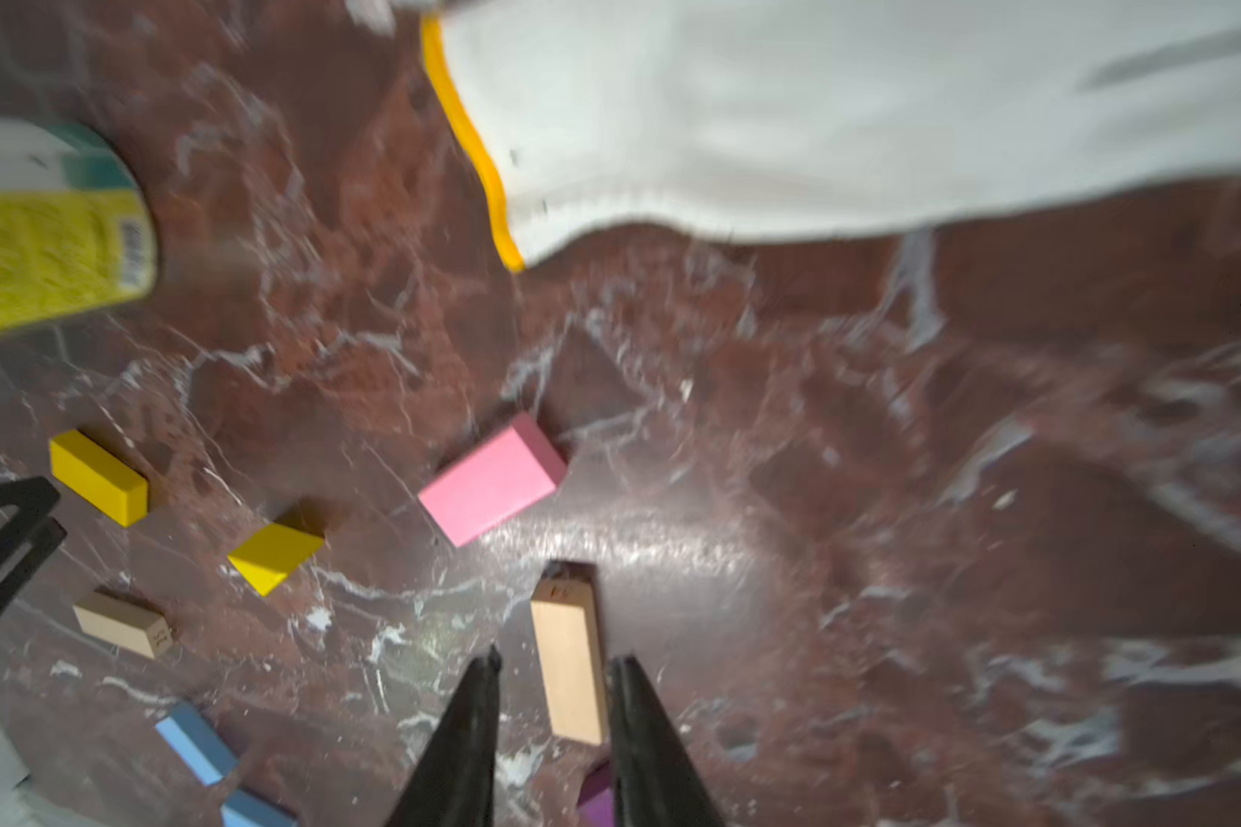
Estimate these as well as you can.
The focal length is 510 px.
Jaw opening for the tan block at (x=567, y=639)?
The tan block at (x=567, y=639): about 2.8 centimeters.
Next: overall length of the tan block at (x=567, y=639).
Somewhere around 7.8 centimeters.
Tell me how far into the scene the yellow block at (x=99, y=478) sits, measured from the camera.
30.2 centimeters.
